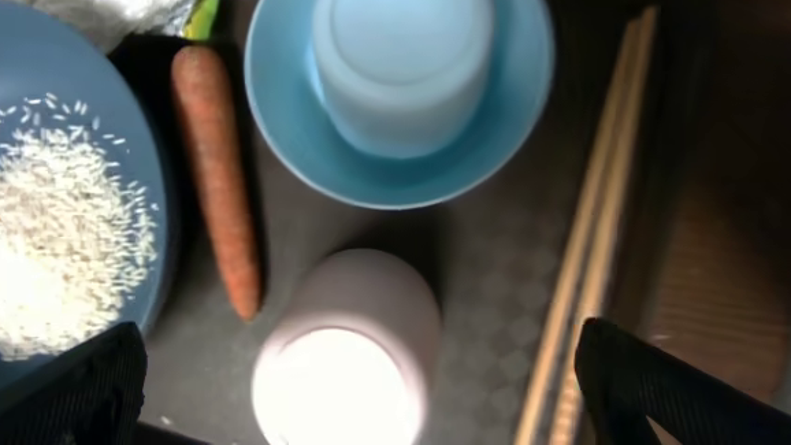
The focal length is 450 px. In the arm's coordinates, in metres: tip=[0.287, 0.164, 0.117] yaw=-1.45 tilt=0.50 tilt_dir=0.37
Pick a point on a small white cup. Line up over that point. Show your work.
Small white cup: at (404, 6)
Where the gripper would land: (370, 313)
Error right in the picture ≈ 0.012 m
Error up in the picture ≈ 0.095 m
Picture right, in the arm's axes = (cos(yaw), sin(yaw)) = (cos(-1.45), sin(-1.45)) = (0.121, -0.993)
Picture up, in the arm's axes = (-sin(yaw), cos(yaw)) = (0.993, 0.121)
Move = error right × picture right + error up × picture up = 0.012 × (0.121, -0.993) + 0.095 × (0.993, 0.121) = (0.096, 0.000) m
New position = tip + move = (0.287, 0.164) + (0.096, 0.000) = (0.383, 0.164) m
Length of the move = √(0.096² + 0.000²) = 0.096 m
Lined up before the move (within 0.02 m)? 0.096 ≥ 0.02, so no
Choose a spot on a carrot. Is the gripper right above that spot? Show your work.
Carrot: at (200, 81)
Where the gripper would land: (370, 313)
Error right in the picture ≈ -0.083 m
Error up in the picture ≈ 0.094 m
Picture right, in the arm's axes = (cos(yaw), sin(yaw)) = (cos(-1.45), sin(-1.45)) = (0.121, -0.993)
Picture up, in the arm's axes = (-sin(yaw), cos(yaw)) = (0.993, 0.121)
Move = error right × picture right + error up × picture up = -0.083 × (0.121, -0.993) + 0.094 × (0.993, 0.121) = (0.083, 0.094) m
New position = tip + move = (0.287, 0.164) + (0.083, 0.094) = (0.370, 0.258) m
Length of the move = √(0.083² + 0.094²) = 0.125 m
Lined up (within 0.02 m)? 0.125 ≥ 0.02, so no
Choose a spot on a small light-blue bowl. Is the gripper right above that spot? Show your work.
Small light-blue bowl: at (374, 182)
Where the gripper would land: (370, 313)
Error right in the picture ≈ -0.002 m
Error up in the picture ≈ 0.047 m
Picture right, in the arm's axes = (cos(yaw), sin(yaw)) = (cos(-1.45), sin(-1.45)) = (0.121, -0.993)
Picture up, in the arm's axes = (-sin(yaw), cos(yaw)) = (0.993, 0.121)
Move = error right × picture right + error up × picture up = -0.002 × (0.121, -0.993) + 0.047 × (0.993, 0.121) = (0.046, 0.008) m
New position = tip + move = (0.287, 0.164) + (0.046, 0.008) = (0.333, 0.172) m
Length of the move = √(0.046² + 0.008²) = 0.047 m
Lined up (within 0.02 m)? 0.047 ≥ 0.02, so no
